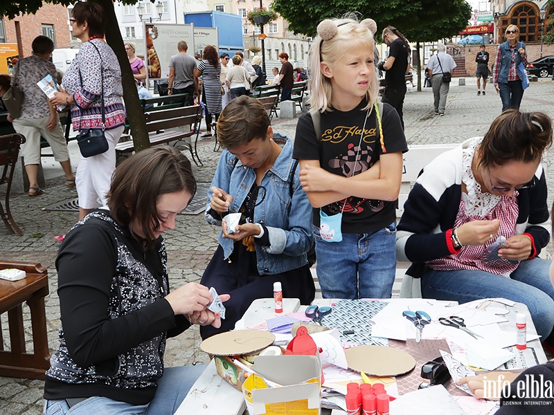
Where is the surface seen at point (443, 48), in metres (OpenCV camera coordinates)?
(4.68, -4.46, 16.64)

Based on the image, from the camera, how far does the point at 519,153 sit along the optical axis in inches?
94.0

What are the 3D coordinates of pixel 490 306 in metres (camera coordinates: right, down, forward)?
(0.78, 0.36, 2.18)

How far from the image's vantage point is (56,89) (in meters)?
5.57

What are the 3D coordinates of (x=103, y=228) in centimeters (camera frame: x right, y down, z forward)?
(-56, 7, 190)

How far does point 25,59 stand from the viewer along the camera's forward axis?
7.19 metres

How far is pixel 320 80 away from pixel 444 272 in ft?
3.50

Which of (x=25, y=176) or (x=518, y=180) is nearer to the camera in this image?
(x=518, y=180)

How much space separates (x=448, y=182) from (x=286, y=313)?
1.02 metres

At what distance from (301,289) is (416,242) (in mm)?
663

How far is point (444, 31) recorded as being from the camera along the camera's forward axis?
2721 cm

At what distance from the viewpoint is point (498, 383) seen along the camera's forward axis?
1.60 meters

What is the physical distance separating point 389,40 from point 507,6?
44.6 metres

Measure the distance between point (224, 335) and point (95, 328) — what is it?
0.40 metres

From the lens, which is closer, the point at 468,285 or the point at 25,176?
the point at 468,285

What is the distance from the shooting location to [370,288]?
9.14 ft

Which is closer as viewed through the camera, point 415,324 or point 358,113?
point 415,324

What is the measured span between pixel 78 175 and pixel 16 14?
2331 mm

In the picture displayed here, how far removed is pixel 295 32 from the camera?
17716mm

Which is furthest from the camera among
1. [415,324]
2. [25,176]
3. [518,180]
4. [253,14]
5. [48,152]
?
[253,14]

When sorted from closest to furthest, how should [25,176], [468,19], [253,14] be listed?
1. [25,176]
2. [468,19]
3. [253,14]

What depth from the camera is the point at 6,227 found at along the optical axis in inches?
241

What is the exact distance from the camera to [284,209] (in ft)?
9.93
